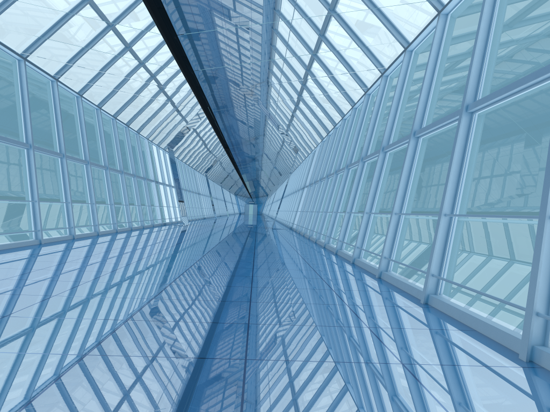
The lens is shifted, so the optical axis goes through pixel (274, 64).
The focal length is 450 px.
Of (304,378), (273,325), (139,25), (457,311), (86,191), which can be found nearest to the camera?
(304,378)

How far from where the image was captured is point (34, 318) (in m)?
3.73

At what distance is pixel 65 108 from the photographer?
112 ft

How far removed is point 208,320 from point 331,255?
22.8ft

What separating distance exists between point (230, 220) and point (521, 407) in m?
40.6

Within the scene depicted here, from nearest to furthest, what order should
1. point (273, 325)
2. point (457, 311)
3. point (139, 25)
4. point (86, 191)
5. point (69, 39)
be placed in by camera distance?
point (273, 325)
point (457, 311)
point (139, 25)
point (69, 39)
point (86, 191)

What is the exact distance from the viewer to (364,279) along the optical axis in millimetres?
6698

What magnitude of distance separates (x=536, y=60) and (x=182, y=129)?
118 ft

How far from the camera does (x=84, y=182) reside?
97.8 feet

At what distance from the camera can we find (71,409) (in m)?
2.11

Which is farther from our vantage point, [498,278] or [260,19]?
[498,278]

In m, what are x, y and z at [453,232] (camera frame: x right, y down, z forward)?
(22.51, 21.28, 57.50)

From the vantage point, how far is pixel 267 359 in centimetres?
293

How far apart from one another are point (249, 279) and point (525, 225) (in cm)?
3347

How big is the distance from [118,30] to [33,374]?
573cm

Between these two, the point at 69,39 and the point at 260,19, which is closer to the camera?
the point at 260,19

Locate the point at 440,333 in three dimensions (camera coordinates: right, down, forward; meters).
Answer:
(1.36, 2.21, 3.73)

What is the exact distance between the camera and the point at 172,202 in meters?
24.7

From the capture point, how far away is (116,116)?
735 inches

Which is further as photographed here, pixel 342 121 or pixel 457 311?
pixel 342 121

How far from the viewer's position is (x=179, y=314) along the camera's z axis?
4.08 metres

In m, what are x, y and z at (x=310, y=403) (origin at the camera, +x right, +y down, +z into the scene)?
(0.18, 1.70, 2.28)

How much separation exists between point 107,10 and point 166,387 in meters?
5.46
